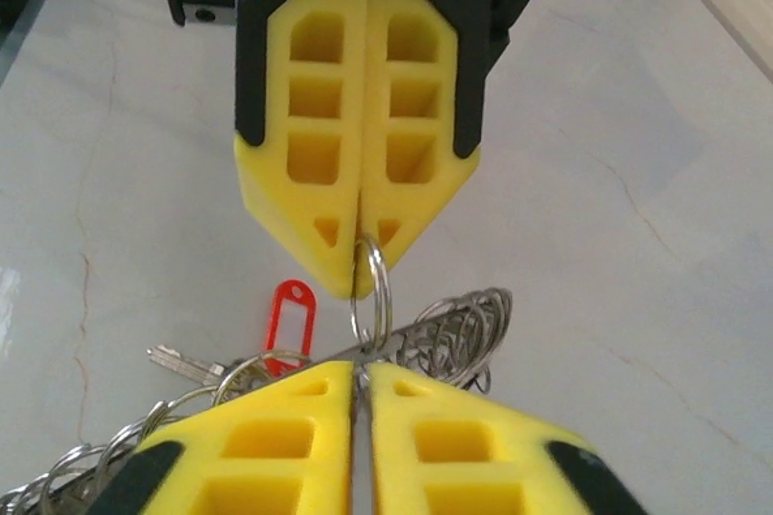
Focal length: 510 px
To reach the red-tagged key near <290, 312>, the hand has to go left.
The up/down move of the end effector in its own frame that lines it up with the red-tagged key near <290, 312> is 3.3 in down.
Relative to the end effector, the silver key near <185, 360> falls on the left.
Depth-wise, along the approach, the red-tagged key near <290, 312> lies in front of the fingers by 5.0 in.
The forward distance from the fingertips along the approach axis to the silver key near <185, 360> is 3.8 in.
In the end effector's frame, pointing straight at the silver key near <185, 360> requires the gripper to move down.
